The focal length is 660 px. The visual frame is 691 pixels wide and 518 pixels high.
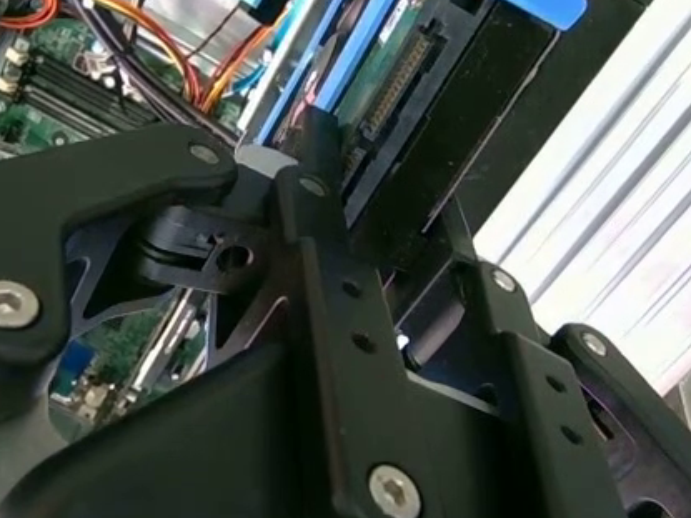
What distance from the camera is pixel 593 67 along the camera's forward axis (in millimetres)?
237

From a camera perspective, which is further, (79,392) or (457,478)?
(79,392)

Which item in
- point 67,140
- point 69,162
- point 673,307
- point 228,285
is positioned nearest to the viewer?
point 69,162

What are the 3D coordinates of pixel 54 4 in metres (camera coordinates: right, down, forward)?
(-0.159, -0.139, 0.342)

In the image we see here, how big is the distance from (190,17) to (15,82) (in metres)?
0.114

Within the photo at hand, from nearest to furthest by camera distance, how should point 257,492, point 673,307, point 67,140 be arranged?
point 257,492, point 67,140, point 673,307

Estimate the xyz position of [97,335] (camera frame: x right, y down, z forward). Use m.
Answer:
(-0.185, 0.057, 0.486)

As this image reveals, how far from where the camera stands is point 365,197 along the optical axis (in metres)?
0.136

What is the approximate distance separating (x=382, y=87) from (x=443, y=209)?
0.095ft

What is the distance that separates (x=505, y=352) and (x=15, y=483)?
0.224 feet

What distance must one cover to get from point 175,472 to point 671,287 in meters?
0.483

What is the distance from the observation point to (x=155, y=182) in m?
0.096

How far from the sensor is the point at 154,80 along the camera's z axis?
1.104 feet

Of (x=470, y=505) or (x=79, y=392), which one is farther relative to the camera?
(x=79, y=392)

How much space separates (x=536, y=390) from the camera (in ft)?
0.305

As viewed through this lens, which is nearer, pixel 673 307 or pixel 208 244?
pixel 208 244

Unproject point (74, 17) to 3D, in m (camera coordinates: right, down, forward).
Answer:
(-0.164, -0.146, 0.382)

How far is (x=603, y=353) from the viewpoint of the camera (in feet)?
0.397

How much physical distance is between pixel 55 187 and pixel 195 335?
0.407 meters

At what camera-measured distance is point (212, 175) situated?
10.5cm

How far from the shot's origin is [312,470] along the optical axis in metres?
0.068

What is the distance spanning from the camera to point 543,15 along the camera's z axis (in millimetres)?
112
